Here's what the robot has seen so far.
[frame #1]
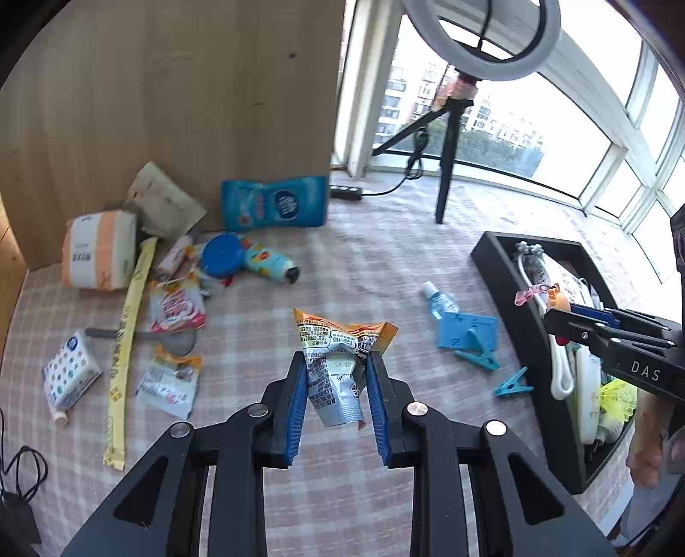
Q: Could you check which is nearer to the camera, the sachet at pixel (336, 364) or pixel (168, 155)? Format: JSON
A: {"estimate": "sachet at pixel (336, 364)"}
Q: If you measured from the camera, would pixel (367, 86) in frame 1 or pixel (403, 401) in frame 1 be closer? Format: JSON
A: {"estimate": "pixel (403, 401) in frame 1"}
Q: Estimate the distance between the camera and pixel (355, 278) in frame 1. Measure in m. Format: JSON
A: {"estimate_m": 0.286}
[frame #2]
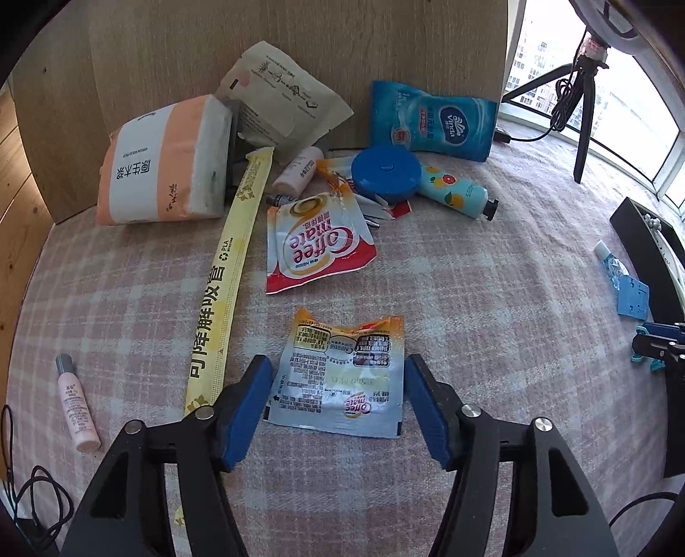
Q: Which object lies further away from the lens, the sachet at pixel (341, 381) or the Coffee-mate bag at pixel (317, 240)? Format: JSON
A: {"estimate": "Coffee-mate bag"}
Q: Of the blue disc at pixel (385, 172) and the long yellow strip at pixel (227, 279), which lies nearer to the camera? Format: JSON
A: {"estimate": "long yellow strip"}
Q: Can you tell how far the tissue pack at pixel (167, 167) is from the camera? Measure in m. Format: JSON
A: {"estimate_m": 0.124}
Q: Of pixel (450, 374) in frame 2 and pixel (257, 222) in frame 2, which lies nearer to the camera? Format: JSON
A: {"estimate": "pixel (450, 374) in frame 2"}
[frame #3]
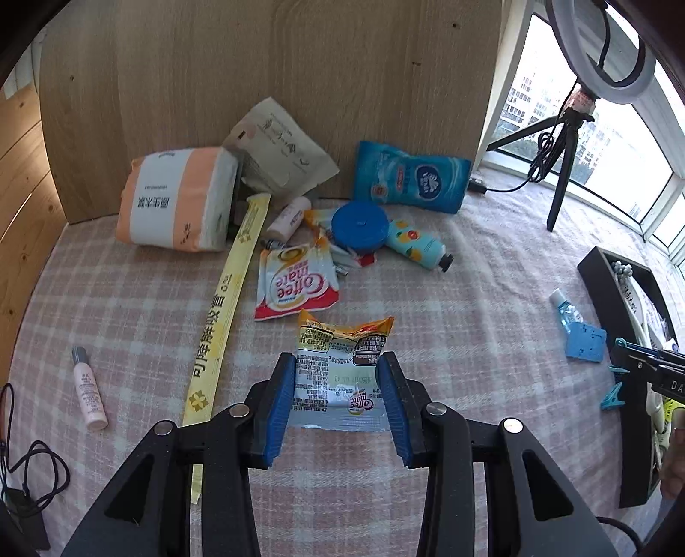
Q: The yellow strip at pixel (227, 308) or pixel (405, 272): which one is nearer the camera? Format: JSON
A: {"estimate": "yellow strip at pixel (227, 308)"}
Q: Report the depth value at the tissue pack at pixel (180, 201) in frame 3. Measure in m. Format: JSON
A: {"estimate_m": 0.168}
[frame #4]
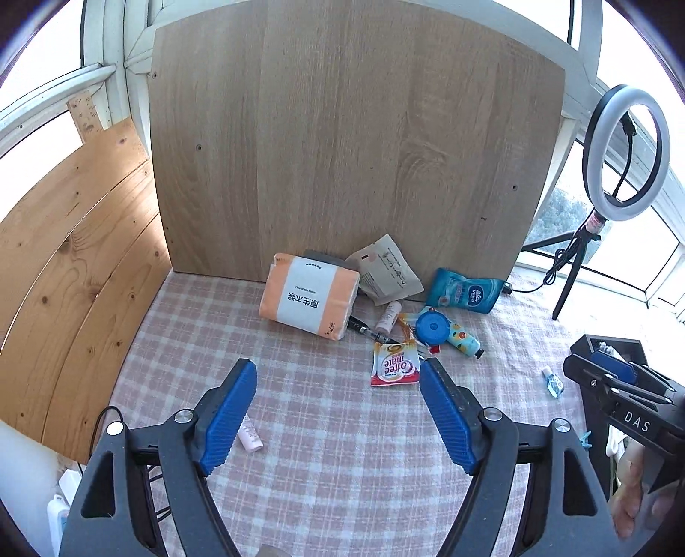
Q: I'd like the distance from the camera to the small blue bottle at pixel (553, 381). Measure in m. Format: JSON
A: {"estimate_m": 0.294}
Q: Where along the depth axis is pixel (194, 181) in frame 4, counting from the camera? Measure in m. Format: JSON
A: {"estimate_m": 0.293}
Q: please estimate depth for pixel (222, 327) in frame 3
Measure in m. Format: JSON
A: {"estimate_m": 0.163}
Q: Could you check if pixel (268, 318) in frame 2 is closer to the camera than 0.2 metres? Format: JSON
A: {"estimate": true}
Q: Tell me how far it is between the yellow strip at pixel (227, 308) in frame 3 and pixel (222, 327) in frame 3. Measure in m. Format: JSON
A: {"estimate_m": 0.014}
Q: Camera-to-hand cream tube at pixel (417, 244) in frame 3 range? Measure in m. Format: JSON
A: {"estimate_m": 0.213}
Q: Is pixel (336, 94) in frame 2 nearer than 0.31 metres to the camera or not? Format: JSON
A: {"estimate": true}
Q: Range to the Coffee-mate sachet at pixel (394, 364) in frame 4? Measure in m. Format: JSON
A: {"estimate_m": 0.315}
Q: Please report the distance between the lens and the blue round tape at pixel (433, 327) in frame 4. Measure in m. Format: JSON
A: {"estimate_m": 0.339}
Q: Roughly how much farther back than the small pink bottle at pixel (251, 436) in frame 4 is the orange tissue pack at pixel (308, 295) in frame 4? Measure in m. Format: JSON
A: {"estimate_m": 0.072}
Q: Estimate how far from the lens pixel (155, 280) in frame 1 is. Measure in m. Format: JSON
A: {"estimate_m": 0.241}
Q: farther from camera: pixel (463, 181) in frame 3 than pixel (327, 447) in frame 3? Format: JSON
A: {"estimate": true}
